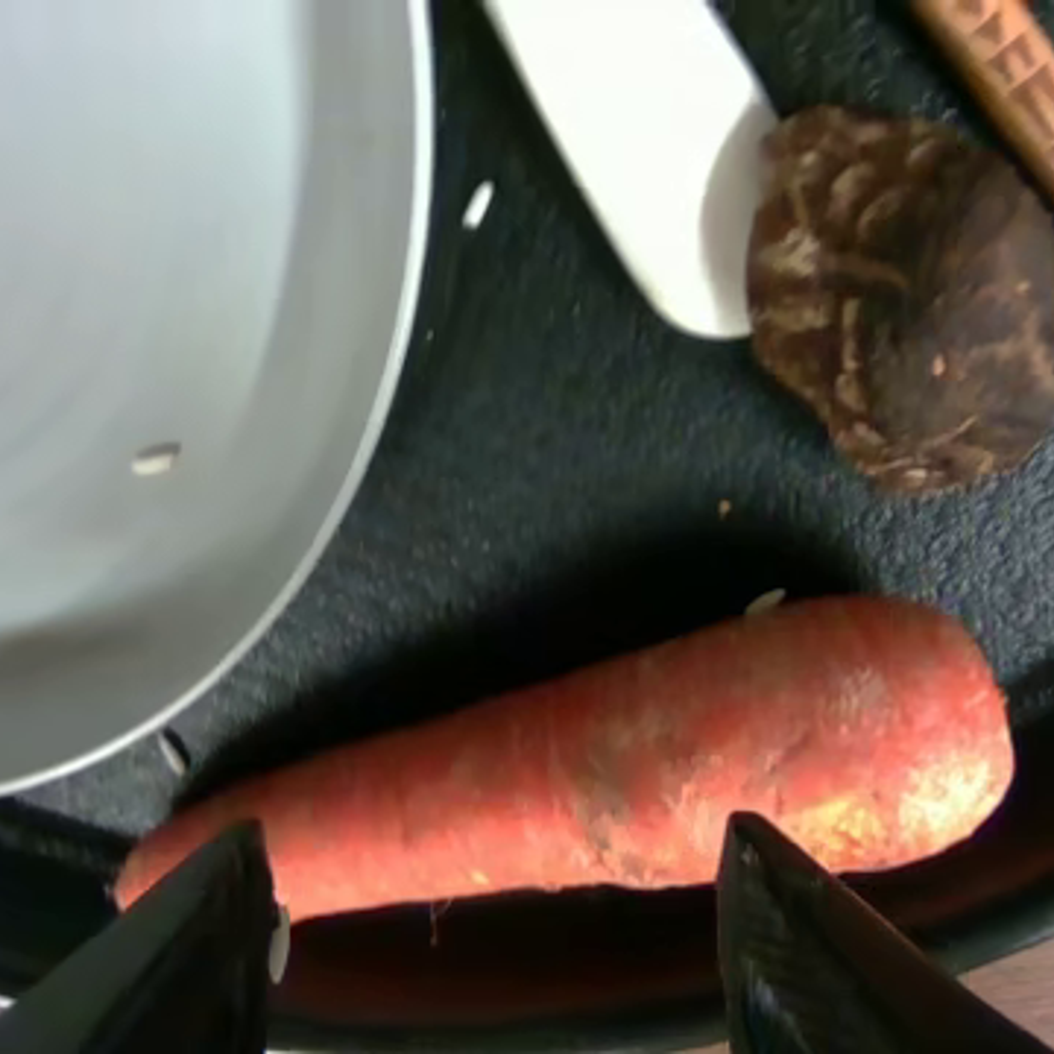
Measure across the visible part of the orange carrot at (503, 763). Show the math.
Actual size: about 11.0 cm
Opposite edges: (230, 787), (1008, 721)
Size in the image = sqrt((1008 - 230)^2 + (787 - 721)^2) = 781 px
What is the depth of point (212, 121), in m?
0.117
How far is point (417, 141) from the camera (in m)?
0.109
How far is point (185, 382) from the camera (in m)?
0.129
